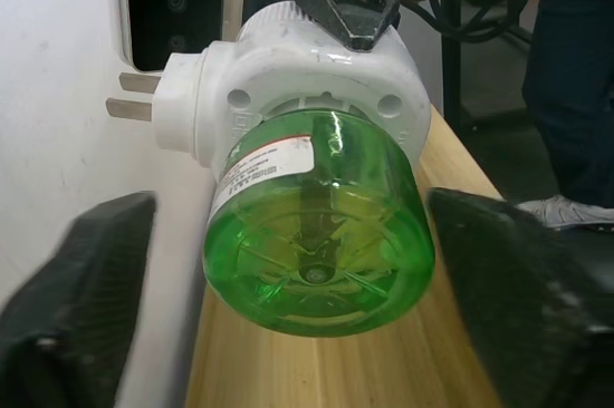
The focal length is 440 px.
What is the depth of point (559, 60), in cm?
89.2
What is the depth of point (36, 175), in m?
0.281
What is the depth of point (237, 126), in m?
0.114
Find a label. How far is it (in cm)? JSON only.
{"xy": [261, 165], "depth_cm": 9.2}
